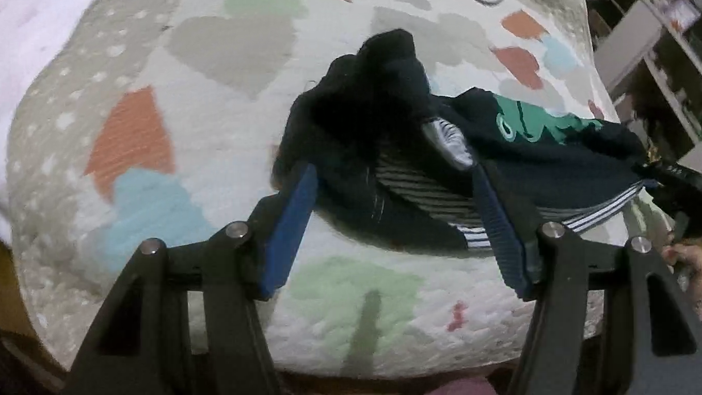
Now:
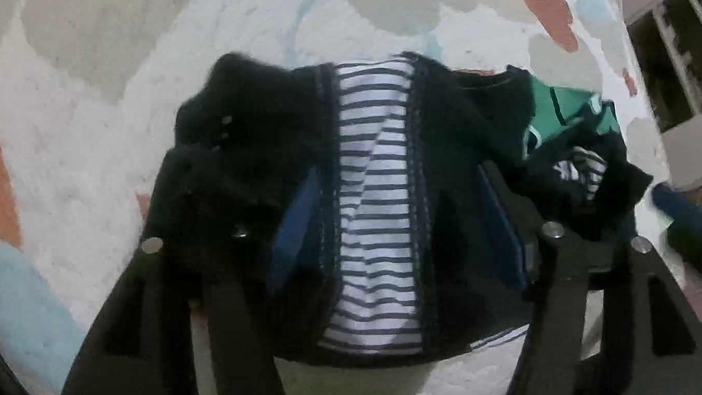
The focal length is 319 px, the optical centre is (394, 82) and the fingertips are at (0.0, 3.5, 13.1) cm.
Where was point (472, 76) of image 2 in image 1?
[456, 97]
